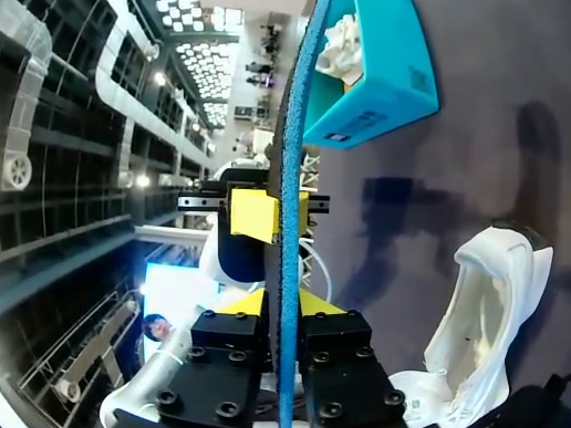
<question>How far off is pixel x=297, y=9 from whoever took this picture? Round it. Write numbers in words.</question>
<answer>four hundred three centimetres</answer>
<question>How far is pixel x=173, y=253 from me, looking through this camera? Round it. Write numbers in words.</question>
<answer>six hundred eighty-seven centimetres</answer>
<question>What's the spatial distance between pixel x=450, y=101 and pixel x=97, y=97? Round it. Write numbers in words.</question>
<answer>six hundred forty-four centimetres</answer>
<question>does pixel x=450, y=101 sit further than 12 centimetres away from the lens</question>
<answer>yes</answer>
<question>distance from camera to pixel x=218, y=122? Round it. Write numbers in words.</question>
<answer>seven hundred thirty-two centimetres</answer>
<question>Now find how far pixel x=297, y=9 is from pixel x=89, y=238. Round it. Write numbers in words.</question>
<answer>seven hundred eighty-three centimetres</answer>
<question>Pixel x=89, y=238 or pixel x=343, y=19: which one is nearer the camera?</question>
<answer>pixel x=343, y=19</answer>
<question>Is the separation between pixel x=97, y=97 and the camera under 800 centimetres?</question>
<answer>yes</answer>
